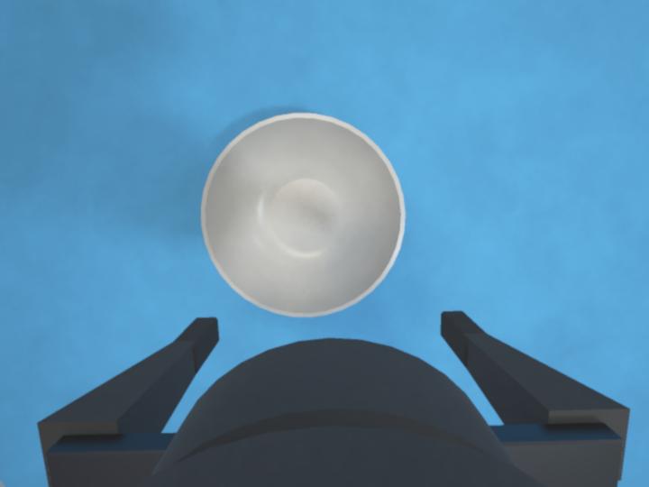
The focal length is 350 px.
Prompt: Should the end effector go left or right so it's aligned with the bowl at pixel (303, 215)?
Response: left

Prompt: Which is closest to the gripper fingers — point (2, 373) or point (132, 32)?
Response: point (132, 32)

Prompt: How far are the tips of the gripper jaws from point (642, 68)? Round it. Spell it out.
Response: thirty-two centimetres

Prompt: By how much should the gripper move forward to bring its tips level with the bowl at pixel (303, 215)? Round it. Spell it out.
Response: fifteen centimetres

